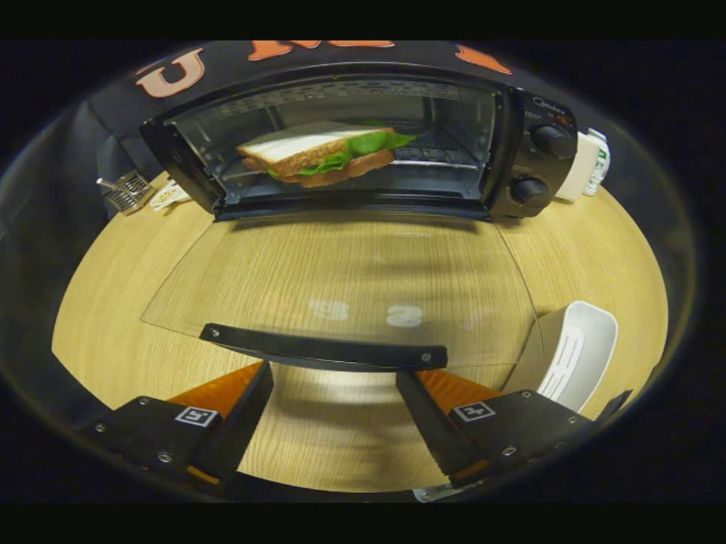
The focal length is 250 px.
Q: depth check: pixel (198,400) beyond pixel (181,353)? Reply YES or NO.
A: NO
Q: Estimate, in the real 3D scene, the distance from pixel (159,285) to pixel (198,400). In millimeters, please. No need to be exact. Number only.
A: 207
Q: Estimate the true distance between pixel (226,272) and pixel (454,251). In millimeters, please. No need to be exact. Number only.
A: 205
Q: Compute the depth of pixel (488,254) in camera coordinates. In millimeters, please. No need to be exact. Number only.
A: 199
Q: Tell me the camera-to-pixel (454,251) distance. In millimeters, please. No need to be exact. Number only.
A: 201
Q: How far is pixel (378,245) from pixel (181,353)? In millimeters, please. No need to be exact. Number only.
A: 206
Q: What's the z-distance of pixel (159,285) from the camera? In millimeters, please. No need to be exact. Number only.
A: 207
